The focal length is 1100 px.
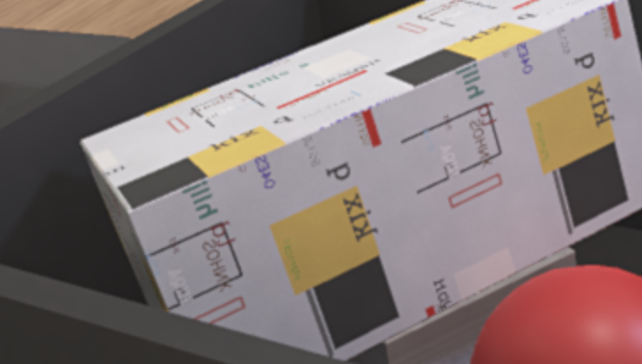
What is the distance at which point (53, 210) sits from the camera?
0.394 metres

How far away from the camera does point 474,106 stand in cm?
33.3

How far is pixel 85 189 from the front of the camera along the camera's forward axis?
0.404 meters

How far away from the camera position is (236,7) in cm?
45.7

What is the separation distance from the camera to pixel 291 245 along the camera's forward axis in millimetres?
324

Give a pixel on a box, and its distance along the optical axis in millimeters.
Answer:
[387,166], 328 millimeters

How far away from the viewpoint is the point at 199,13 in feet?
1.445

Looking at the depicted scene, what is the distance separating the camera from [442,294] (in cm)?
34.6
